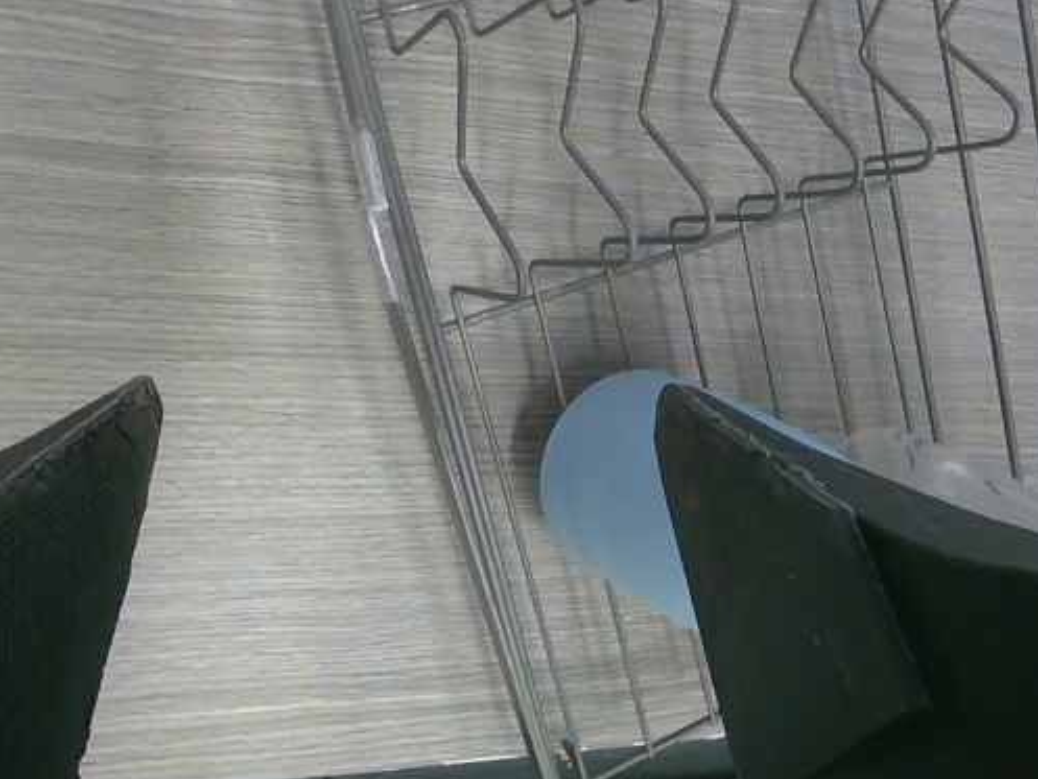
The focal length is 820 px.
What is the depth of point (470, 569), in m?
0.322
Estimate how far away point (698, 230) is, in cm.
33.8
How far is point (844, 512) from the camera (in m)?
0.087
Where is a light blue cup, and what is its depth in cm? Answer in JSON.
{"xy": [602, 487], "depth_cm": 26.5}
